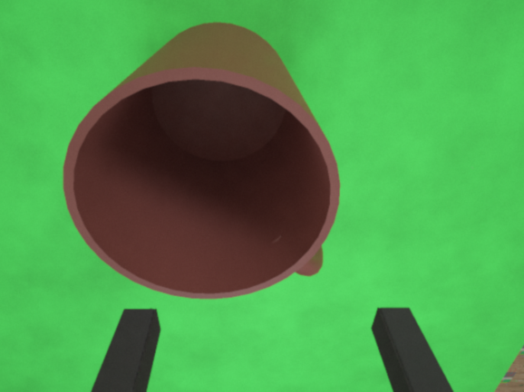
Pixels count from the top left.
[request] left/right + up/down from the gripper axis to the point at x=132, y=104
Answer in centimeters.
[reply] 5.8 centimetres left and 4.1 centimetres up
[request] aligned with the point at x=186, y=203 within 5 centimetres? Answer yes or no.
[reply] yes
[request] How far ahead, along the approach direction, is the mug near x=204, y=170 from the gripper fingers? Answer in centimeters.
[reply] 10.8 centimetres
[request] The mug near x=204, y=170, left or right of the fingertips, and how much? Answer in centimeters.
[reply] 3.1 centimetres left
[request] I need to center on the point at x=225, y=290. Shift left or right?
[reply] left
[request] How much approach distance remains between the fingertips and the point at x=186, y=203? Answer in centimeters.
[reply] 7.1 centimetres
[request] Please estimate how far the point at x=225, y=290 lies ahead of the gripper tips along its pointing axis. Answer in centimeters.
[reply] 1.8 centimetres
